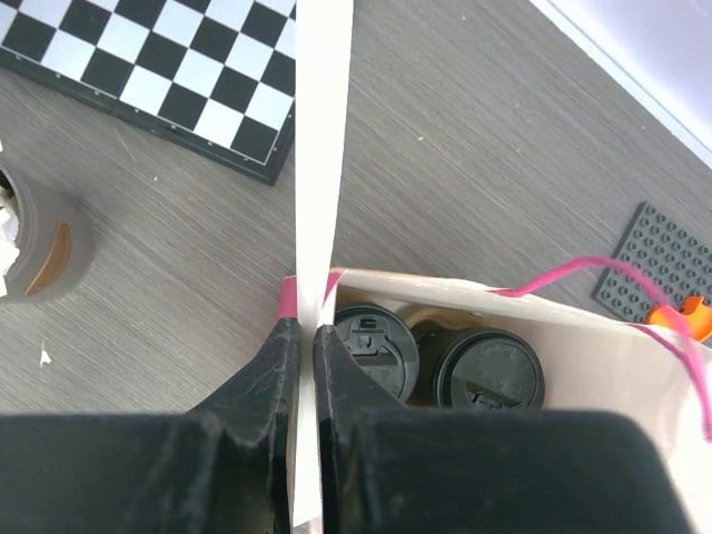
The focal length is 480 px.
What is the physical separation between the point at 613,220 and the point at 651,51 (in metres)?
0.19

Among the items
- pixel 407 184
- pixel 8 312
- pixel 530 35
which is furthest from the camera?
pixel 530 35

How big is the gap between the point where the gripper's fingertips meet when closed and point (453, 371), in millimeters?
231

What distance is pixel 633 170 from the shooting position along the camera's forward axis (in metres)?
0.57

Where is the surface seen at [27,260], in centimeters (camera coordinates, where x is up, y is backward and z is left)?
(0.4, -28.9, 20.9)

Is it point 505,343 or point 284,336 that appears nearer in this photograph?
point 284,336

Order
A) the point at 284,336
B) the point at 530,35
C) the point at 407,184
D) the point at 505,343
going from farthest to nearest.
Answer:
1. the point at 530,35
2. the point at 407,184
3. the point at 505,343
4. the point at 284,336

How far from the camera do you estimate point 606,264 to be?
54.5 centimetres

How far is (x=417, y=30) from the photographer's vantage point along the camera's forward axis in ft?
1.69

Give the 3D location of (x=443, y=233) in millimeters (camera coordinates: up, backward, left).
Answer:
(35, -508, -89)

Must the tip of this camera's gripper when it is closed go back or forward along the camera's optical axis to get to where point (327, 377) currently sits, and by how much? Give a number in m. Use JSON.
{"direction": "back", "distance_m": 0.052}

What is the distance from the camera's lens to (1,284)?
220mm

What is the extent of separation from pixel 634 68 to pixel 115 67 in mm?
557

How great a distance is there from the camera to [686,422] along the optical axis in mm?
258

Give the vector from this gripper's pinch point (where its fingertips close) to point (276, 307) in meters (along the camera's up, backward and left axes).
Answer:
(-0.019, -0.311, 0.062)

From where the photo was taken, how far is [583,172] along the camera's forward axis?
1.819 ft

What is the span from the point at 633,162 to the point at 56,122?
0.61 metres

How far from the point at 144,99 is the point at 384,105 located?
0.23m

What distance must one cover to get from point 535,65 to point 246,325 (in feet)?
1.38

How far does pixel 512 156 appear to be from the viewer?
0.53 metres

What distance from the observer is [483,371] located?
1.198 feet

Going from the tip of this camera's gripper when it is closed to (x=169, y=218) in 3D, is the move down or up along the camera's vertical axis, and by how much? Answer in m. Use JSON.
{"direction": "up", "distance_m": 0.065}

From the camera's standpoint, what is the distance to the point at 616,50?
0.57 m

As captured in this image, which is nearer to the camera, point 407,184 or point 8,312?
point 8,312

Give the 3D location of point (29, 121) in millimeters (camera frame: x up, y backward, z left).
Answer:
(132, -413, 296)

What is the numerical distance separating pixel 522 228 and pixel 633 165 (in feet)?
0.53

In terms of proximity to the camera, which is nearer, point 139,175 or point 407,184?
point 139,175
